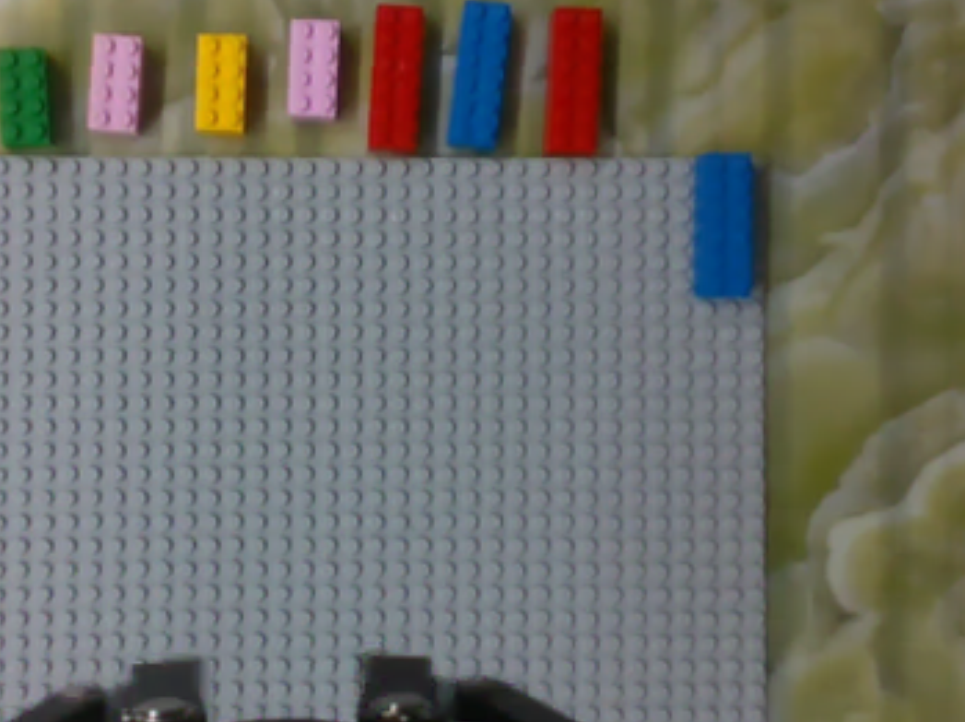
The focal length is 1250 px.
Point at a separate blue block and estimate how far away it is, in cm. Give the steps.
Position in the image: (723, 225)
Edges: (725, 153), (725, 297)
Size in the image = 297 - 153 = 144 px
Real size ~ 4.8 cm
Distance from the camera = focal length * real size / size in the image = 1250 * 4.8 / 144 = 41.7 cm
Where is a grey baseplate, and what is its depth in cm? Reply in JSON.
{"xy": [189, 455], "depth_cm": 41.8}
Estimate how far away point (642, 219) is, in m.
0.42
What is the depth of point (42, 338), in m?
0.42
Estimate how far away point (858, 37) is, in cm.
42.6
